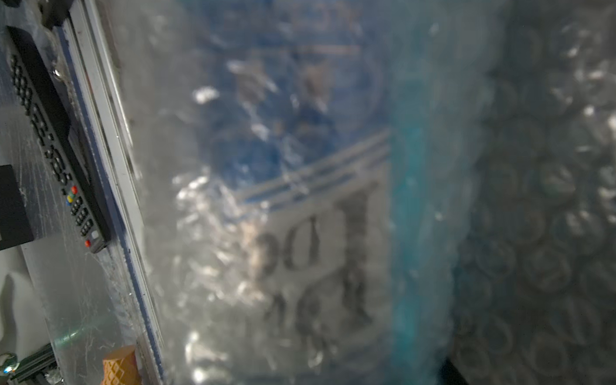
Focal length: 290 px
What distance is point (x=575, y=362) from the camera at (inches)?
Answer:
Approximately 2.8 inches.
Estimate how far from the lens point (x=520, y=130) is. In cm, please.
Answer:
Depth: 6.4 centimetres.
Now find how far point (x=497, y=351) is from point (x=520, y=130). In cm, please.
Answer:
My estimate is 5.9 centimetres.
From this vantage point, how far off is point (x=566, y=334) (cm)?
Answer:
It's roughly 7.2 centimetres from the lens.
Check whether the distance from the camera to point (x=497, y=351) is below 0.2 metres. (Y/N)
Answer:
Y
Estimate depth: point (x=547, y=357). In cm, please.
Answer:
Looks like 7.6 centimetres.
